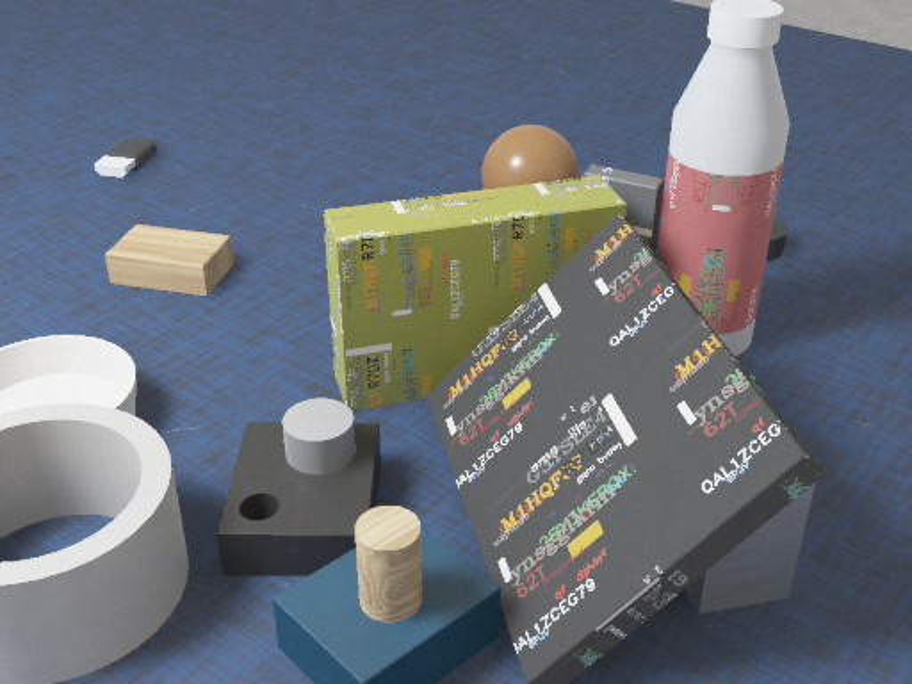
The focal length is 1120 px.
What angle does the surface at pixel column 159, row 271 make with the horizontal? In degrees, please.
89 deg
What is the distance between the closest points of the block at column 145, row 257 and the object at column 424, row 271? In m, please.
0.104 m
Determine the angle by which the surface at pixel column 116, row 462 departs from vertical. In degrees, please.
0 deg
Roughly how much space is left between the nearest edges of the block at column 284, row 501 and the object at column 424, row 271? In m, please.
0.034 m
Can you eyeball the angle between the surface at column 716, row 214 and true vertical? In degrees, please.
0 deg
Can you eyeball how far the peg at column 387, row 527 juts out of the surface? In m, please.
0.032 m
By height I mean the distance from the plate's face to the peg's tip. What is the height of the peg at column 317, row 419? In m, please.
0.017 m
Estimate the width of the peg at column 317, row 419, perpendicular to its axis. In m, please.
0.028 m
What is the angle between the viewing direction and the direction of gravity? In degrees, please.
57 deg
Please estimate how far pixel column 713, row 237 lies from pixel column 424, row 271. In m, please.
0.134 m
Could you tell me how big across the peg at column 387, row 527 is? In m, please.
0.021 m
